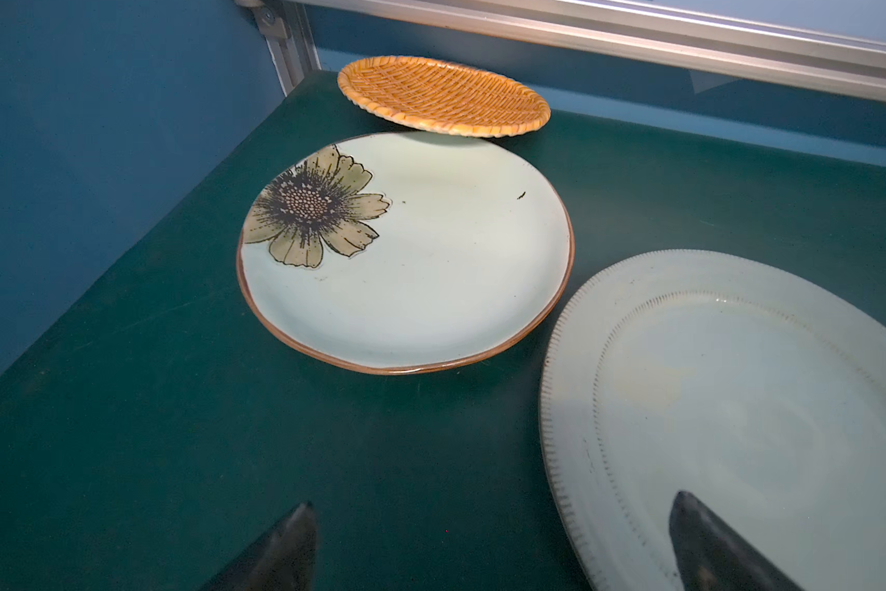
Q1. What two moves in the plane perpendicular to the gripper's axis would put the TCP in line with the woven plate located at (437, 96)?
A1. 4.5 centimetres to the left / 11.2 centimetres up

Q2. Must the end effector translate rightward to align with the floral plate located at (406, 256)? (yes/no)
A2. No

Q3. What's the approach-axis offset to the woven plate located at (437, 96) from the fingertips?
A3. 31.3 centimetres

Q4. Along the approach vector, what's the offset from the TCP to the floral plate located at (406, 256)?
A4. 15.4 centimetres

